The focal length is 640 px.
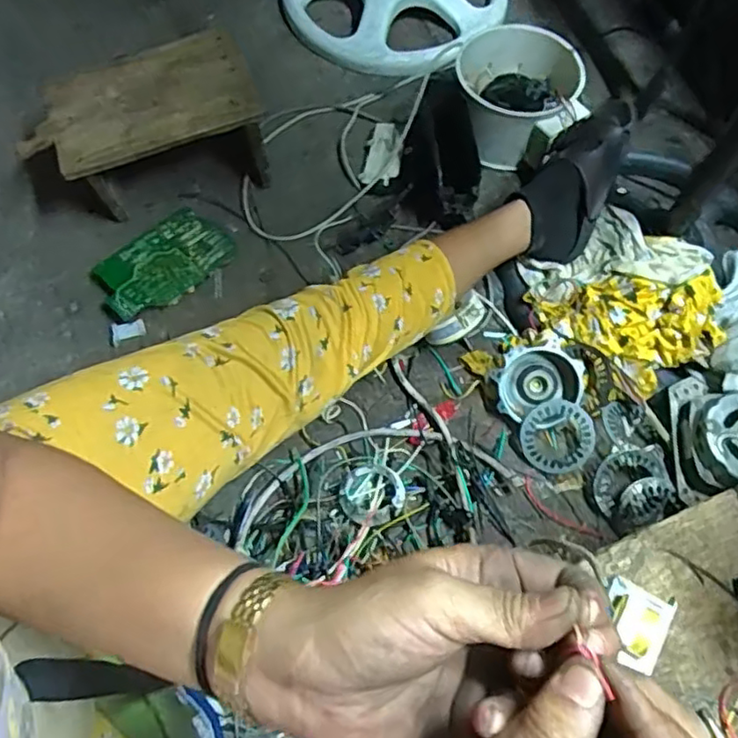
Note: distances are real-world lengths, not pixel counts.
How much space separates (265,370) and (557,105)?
642mm

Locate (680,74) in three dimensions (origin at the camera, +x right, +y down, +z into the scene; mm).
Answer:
(507, -481, 1011)

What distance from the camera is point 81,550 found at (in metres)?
0.297

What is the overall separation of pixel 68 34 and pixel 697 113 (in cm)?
111.7

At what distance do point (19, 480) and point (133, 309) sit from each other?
0.595 m

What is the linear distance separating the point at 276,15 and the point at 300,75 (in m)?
0.163

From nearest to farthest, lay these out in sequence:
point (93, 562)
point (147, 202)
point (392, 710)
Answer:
point (392, 710), point (93, 562), point (147, 202)

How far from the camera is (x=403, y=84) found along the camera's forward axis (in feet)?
3.589

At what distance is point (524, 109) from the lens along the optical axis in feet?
3.041

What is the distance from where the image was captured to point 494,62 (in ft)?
3.487

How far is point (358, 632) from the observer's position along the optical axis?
23.2 centimetres

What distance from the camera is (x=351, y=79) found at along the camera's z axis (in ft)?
3.610

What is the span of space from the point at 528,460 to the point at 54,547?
65.3cm

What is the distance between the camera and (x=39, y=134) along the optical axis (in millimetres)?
847

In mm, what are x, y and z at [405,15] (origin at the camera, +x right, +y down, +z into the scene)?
(66, -645, 1129)

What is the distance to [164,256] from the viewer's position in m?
0.924

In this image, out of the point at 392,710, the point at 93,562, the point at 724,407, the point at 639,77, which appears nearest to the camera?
the point at 392,710

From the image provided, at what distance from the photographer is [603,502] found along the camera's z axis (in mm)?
811

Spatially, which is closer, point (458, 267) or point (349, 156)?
point (458, 267)

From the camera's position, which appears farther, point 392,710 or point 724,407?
point 724,407

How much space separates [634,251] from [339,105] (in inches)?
22.11

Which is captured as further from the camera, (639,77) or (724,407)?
(639,77)

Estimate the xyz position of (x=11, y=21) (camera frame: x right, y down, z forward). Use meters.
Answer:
(-0.647, -0.632, 1.130)
